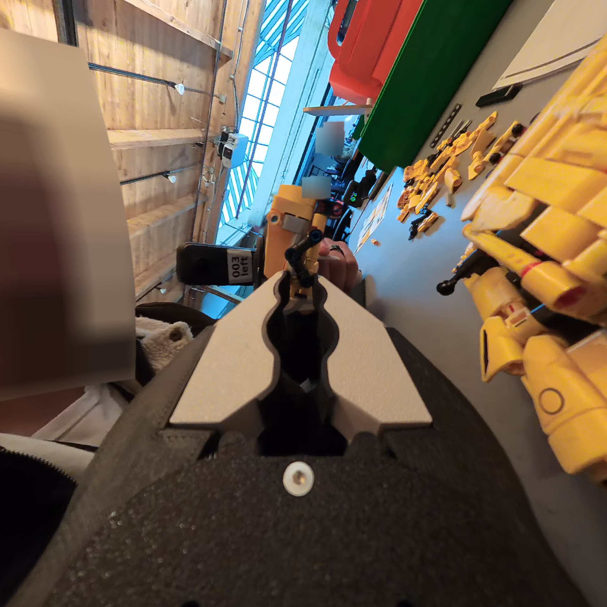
From the camera, how far is point [596, 76]? Measure in cm. Just the number.
Answer:
6
From the camera, how far is point [224, 423]? Measure in cm. Just the number.
Answer:
6
From the camera, how far is point [316, 340]? Measure in cm. Just the number.
Answer:
40
From the camera, how far is point [603, 552]? Measure in cm. Just the number.
Answer:
7
From the camera, how far is point [283, 392]? Measure in cm. Just the number.
Answer:
35
